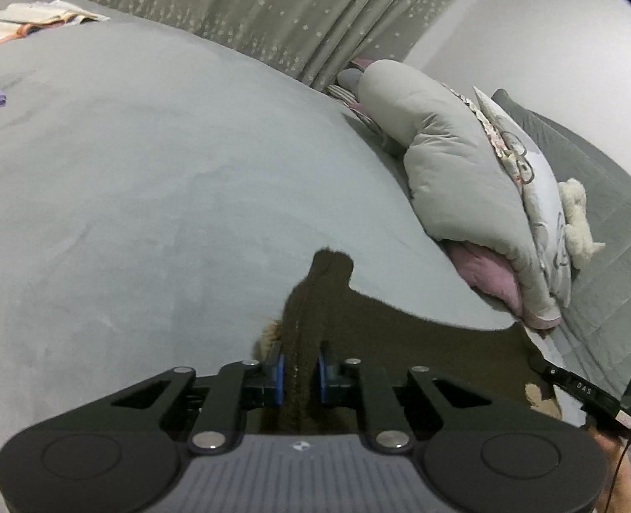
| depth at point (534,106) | 1.221 meters. |
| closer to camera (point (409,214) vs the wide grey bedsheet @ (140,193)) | The wide grey bedsheet @ (140,193). |
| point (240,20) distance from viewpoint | 1.572 meters. |
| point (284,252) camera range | 0.309 meters. |
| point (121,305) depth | 0.170 meters. |
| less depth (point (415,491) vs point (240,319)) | Point (415,491). |
